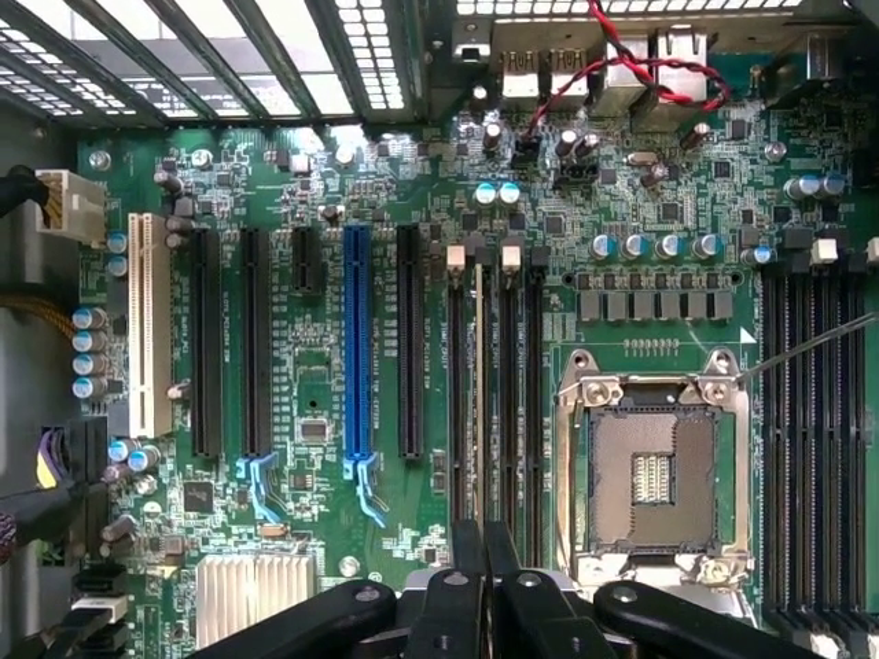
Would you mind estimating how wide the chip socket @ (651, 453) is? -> 0.049 metres
